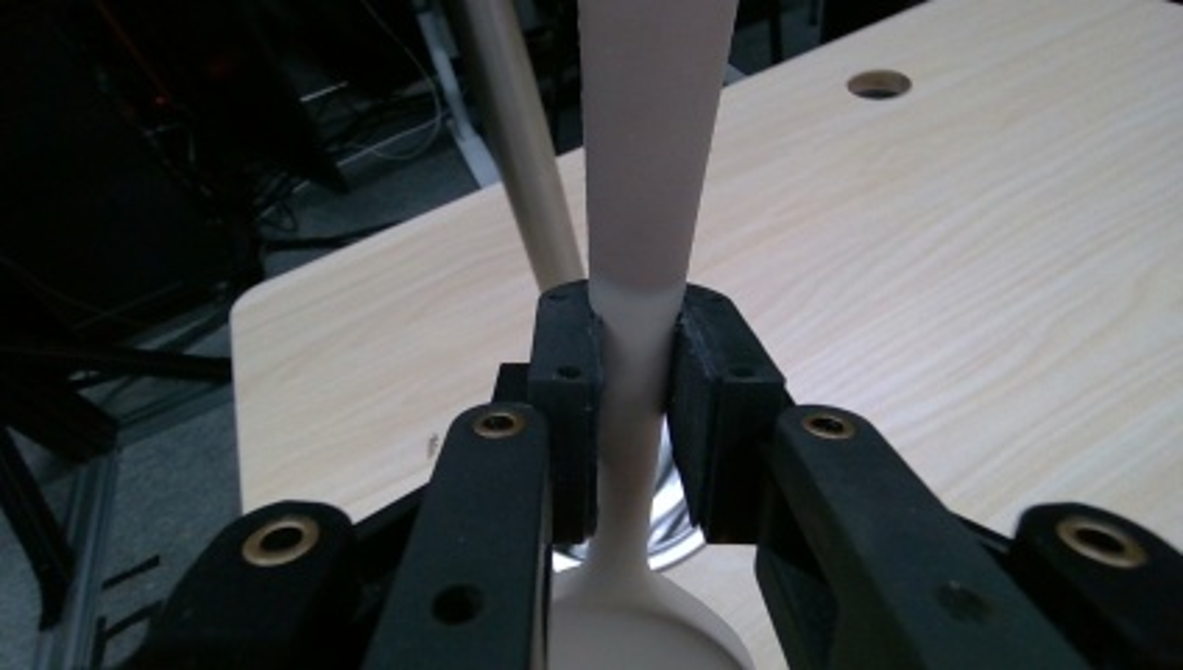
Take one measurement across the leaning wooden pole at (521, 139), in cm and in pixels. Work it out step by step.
Actual size ≈ 1.8 cm
Endpoints: (492, 148), (548, 132)
Size in pixels = √((548 - 492)² + (148 - 132)²) = 58 px
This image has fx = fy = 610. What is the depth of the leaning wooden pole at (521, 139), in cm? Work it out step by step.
Distance = focal length × actual size / size in pixels = 610 × 1.8 / 58 = 18.9 cm
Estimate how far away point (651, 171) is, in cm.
7.7
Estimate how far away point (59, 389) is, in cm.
120.1
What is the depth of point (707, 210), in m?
0.44
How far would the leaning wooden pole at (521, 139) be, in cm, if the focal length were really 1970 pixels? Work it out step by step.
Distance = focal length × actual size / size in pixels = 1970 × 1.8 / 58 = 61.1 cm
